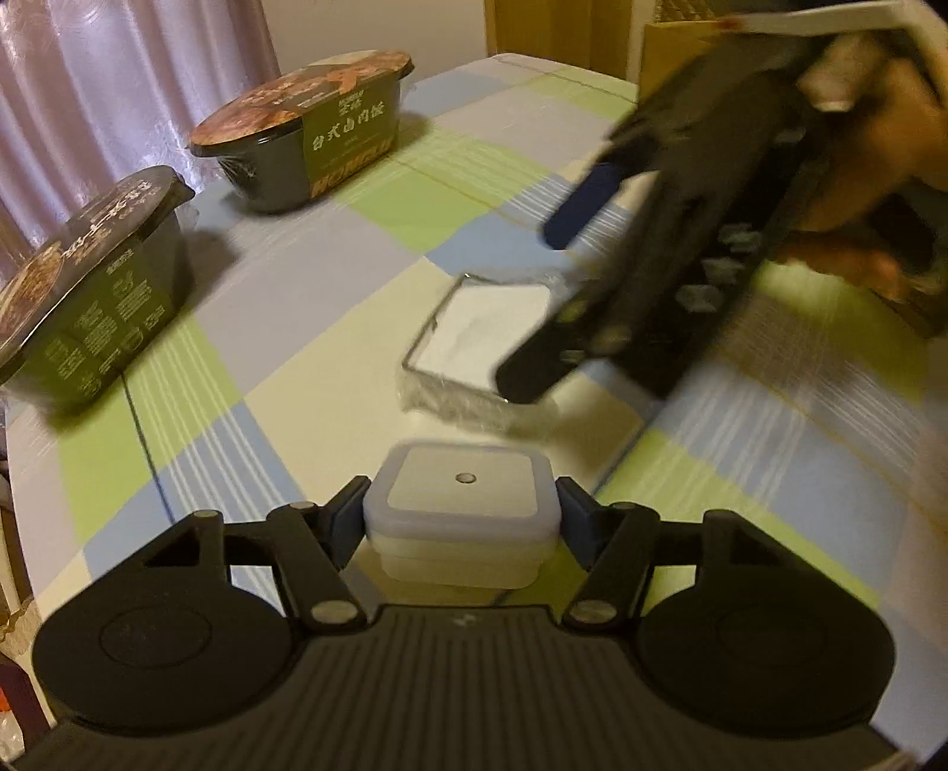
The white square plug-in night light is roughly 56 millimeters across.
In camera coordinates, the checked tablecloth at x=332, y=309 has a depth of 258 millimeters.
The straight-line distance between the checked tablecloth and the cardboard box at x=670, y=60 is 329 millimeters.
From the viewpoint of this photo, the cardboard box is 263 millimeters away.
